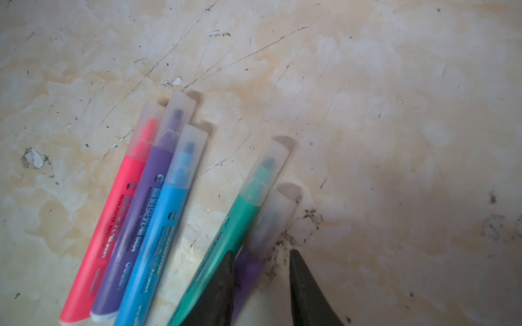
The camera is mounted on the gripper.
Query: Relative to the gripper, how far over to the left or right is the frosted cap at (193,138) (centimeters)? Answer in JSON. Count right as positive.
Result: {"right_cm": -4.5}
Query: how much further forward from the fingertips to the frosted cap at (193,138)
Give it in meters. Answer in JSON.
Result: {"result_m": 0.046}
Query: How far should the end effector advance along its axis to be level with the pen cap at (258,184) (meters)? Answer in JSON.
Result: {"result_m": 0.029}
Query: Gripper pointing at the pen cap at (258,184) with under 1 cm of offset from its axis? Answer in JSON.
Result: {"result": false}
